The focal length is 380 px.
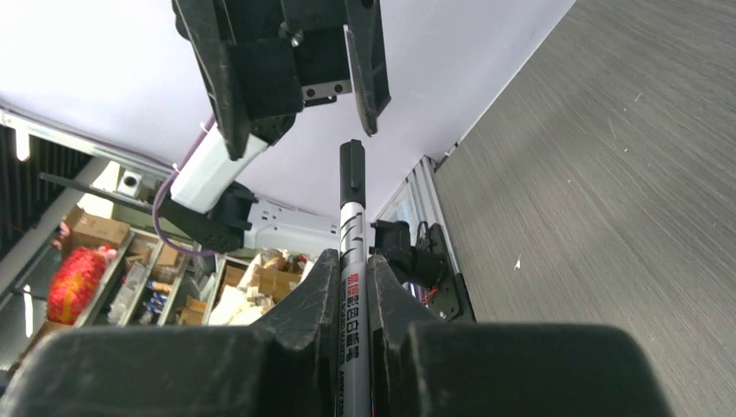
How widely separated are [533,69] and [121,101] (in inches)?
30.59

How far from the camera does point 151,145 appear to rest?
2.691 ft

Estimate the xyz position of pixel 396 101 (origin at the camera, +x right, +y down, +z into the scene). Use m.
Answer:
(0.067, -0.231, 0.774)

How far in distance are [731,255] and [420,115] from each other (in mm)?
576

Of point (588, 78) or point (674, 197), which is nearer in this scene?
point (674, 197)

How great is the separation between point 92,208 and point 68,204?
0.712 feet

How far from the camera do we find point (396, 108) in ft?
2.572

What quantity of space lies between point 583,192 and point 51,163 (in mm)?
4421

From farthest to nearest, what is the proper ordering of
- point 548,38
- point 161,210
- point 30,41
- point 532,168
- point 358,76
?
point 30,41 → point 548,38 → point 532,168 → point 161,210 → point 358,76

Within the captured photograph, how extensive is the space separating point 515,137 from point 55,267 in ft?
15.003

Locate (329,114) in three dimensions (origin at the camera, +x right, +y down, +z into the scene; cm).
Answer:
(-7.2, -20.8, 78.9)

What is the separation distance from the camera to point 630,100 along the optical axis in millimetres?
442

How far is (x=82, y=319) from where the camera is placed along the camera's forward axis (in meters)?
3.466

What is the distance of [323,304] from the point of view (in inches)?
3.55

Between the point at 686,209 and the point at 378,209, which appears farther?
the point at 378,209

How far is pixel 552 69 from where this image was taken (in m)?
0.585

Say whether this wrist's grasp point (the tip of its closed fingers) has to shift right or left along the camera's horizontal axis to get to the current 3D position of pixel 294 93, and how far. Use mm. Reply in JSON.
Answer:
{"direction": "left", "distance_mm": 44}

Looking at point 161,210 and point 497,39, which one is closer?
point 161,210

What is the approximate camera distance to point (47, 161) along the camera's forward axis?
11.308ft

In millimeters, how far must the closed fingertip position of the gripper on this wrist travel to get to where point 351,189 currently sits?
29

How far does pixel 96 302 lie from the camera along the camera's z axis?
3.583 metres

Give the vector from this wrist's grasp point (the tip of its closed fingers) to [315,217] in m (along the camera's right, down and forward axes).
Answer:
(-0.071, -0.011, 0.431)

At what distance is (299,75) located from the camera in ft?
0.849

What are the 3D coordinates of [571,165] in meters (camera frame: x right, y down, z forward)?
(0.272, -0.063, 0.487)

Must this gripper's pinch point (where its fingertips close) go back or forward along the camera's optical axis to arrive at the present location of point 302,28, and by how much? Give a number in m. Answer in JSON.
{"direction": "forward", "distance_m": 0.088}

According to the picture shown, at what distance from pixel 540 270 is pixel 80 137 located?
0.910 meters

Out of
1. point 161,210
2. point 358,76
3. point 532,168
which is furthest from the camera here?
point 532,168
